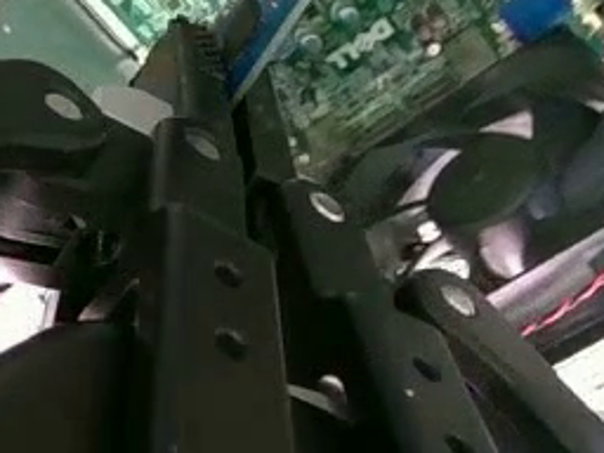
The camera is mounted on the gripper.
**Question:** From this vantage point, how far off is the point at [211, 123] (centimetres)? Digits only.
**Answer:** 13.4

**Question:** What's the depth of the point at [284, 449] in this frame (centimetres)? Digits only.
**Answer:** 7.9

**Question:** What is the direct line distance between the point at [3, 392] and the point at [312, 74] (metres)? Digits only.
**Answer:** 0.297

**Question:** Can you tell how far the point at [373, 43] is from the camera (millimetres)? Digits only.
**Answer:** 359

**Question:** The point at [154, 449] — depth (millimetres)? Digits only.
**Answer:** 71

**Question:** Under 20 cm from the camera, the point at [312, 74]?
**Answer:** nope

